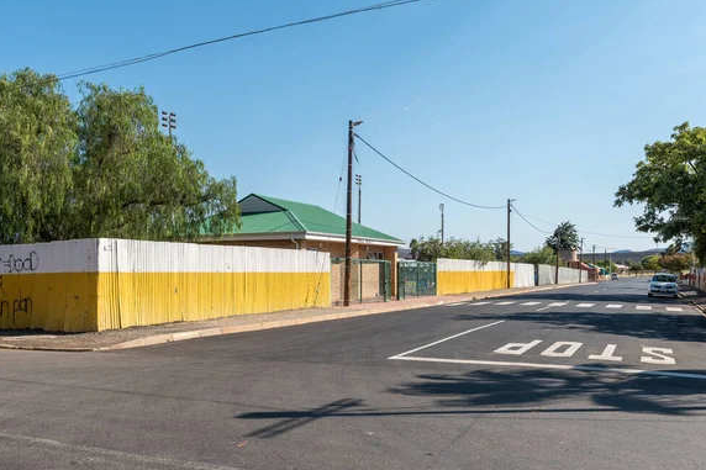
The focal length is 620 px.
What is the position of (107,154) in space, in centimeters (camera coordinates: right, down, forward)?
(-841, -275, 2130)

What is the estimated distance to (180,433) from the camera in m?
6.27

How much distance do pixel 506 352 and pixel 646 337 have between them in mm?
5481

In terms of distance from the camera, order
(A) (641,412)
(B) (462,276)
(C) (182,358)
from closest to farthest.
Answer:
(A) (641,412) < (C) (182,358) < (B) (462,276)

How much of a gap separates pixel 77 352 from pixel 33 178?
24.3 feet

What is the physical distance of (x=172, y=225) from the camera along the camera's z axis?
75.9ft

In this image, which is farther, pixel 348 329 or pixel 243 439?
pixel 348 329

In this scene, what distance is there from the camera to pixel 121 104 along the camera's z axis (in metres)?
21.9

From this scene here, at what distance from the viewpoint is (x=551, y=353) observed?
12.8m

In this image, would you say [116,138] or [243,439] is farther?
[116,138]

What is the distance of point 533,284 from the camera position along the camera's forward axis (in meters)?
72.4

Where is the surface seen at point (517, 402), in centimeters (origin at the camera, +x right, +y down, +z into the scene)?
(210, 214, 799)

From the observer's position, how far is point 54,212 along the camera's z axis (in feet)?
66.3

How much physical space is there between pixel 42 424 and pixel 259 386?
9.76 ft

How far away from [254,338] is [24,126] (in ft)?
32.5

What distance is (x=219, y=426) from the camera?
6.57 meters

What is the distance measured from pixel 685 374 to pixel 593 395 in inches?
116

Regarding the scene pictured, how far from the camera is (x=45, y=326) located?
16473 mm

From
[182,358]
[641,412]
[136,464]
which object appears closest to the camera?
[136,464]

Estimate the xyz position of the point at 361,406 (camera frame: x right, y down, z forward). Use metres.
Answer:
(0.10, 2.09, 7.61)

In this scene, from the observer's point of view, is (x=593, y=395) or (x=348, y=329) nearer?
(x=593, y=395)

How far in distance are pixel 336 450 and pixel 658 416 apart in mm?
4000

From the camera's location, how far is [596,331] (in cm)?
1748
